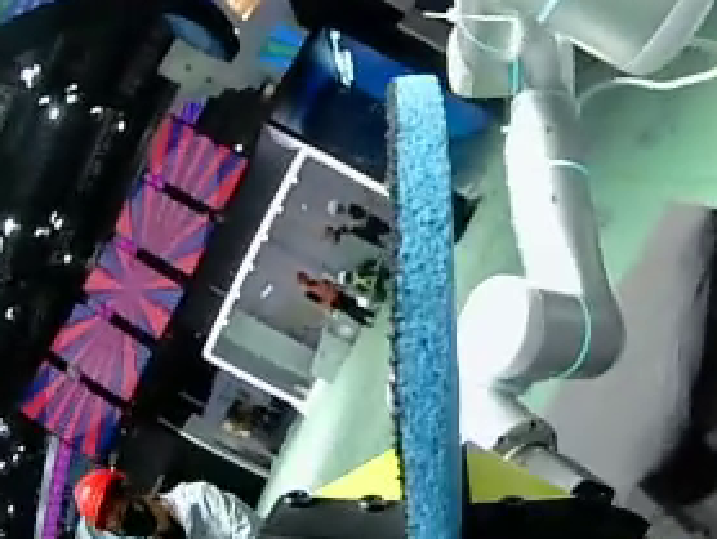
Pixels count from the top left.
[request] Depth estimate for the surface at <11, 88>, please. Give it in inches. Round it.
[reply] The surface at <11, 88> appears at a camera distance of 172 inches.
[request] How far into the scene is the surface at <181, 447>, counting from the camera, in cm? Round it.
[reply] Along the camera's viewing axis, the surface at <181, 447> is 713 centimeters out.
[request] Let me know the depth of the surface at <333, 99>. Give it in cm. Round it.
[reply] From the lens, the surface at <333, 99> is about 662 centimeters away.
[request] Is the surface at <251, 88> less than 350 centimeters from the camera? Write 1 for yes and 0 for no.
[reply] 0
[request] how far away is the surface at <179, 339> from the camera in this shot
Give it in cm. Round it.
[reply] From the lens, the surface at <179, 339> is about 714 centimeters away.
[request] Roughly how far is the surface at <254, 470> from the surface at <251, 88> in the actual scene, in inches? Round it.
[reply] The actual distance between the surface at <254, 470> and the surface at <251, 88> is close to 202 inches.
